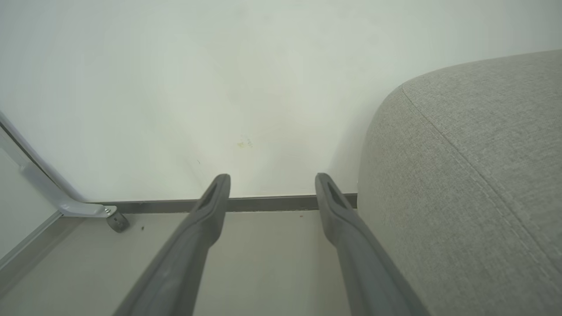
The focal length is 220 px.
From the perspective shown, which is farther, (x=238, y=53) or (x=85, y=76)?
(x=85, y=76)

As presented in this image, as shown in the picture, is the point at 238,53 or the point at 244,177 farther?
the point at 244,177

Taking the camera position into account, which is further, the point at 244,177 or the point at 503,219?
the point at 244,177

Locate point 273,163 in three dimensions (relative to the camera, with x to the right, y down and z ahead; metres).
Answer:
(-0.013, 0.011, 0.466)

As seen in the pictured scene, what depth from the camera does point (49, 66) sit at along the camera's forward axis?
0.399m

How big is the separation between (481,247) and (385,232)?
12.1 cm

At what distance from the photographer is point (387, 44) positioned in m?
0.304

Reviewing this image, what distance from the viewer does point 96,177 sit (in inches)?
22.88

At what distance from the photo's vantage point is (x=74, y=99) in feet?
1.438

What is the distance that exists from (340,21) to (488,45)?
0.694 feet

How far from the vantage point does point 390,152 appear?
0.219 metres

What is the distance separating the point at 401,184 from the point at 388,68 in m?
0.219

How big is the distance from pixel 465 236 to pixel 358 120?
29.0cm

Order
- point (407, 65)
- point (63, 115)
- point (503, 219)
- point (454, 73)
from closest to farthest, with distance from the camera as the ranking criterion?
1. point (503, 219)
2. point (454, 73)
3. point (407, 65)
4. point (63, 115)

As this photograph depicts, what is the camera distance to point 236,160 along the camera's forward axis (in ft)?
1.561

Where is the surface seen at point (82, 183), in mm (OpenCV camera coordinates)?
(-583, 73, 607)

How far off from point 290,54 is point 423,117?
22.0 centimetres

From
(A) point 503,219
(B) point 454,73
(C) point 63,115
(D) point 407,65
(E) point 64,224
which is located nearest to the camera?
(A) point 503,219

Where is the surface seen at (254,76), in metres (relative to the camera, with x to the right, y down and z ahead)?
(-0.043, -0.140, 0.360)

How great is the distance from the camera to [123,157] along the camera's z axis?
1.711ft

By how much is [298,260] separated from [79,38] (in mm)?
585

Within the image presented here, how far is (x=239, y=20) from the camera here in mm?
313

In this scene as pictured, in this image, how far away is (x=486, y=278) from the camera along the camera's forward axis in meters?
0.097
